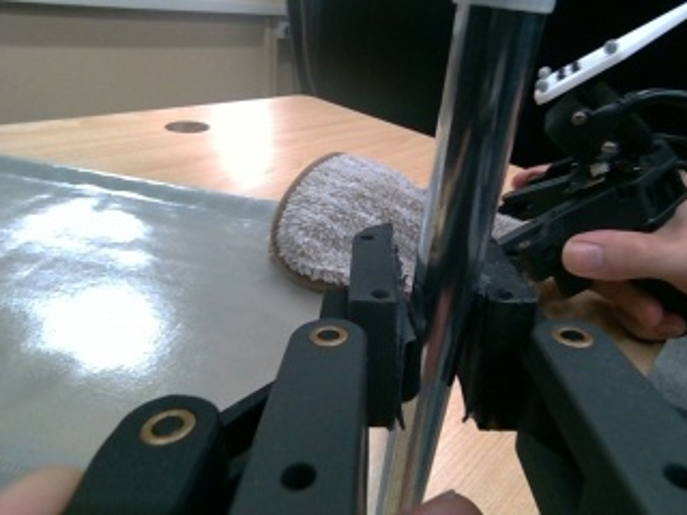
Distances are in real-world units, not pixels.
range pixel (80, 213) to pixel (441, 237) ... 349 mm
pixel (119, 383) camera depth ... 219 mm
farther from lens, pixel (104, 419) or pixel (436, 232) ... pixel (104, 419)
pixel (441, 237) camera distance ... 80 mm
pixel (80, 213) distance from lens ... 356 mm
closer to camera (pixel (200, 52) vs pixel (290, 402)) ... pixel (290, 402)
